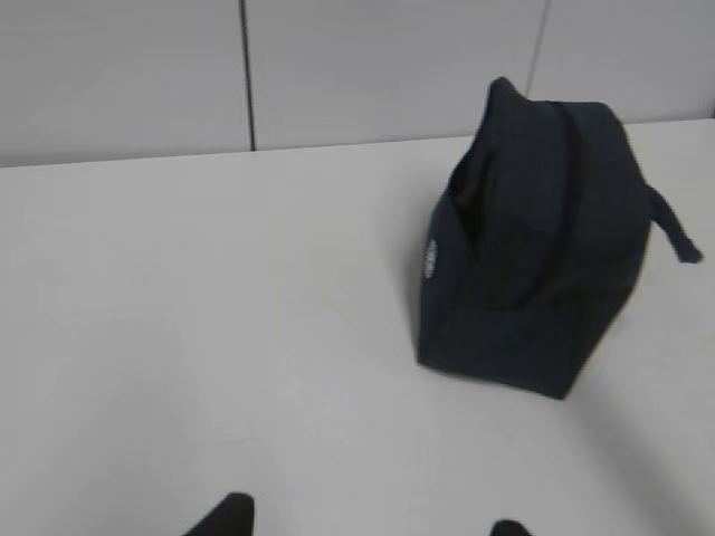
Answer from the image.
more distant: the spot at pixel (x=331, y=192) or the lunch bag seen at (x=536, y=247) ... The spot at pixel (x=331, y=192)
